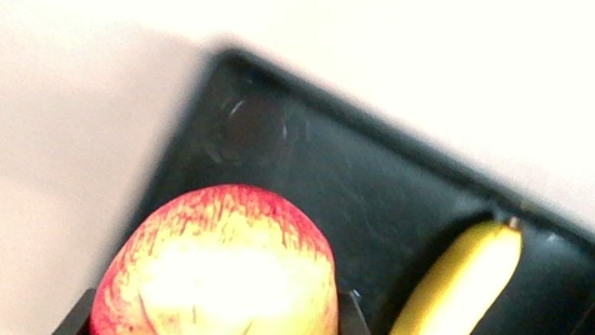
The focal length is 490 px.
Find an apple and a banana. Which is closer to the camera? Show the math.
Apple: pixel (213, 319), depth ~ 11.6 cm
Banana: pixel (465, 280), depth ~ 29.9 cm
Compare the depths: 11.6 < 29.9
Answer: apple
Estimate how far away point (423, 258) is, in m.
0.33
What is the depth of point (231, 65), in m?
0.32
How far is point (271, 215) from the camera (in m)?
0.14
